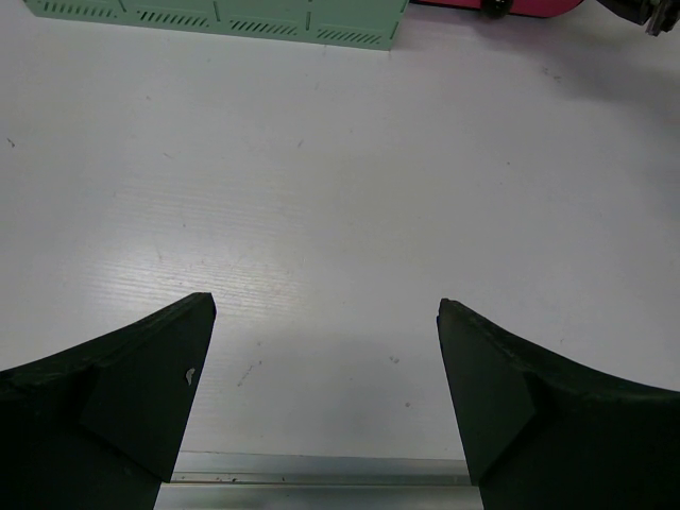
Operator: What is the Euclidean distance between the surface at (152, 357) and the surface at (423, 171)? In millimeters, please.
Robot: 337 mm
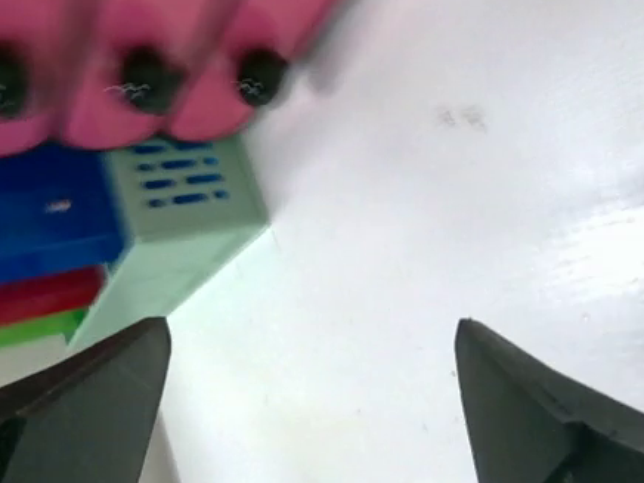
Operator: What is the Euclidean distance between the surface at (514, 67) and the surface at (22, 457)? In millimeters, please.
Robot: 205 mm
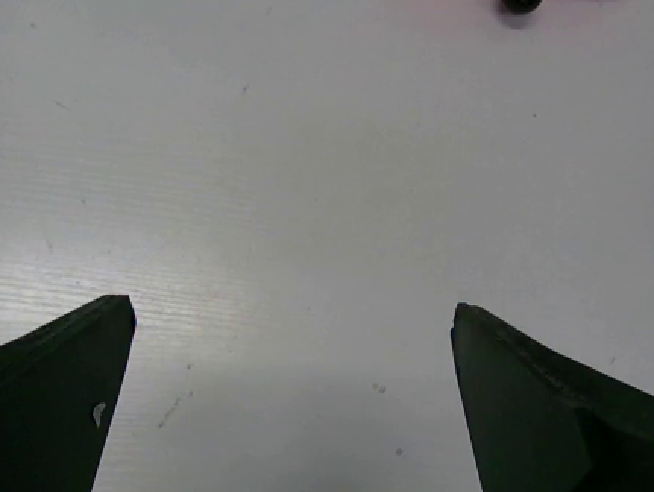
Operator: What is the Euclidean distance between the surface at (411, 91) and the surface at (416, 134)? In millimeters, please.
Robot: 31 mm
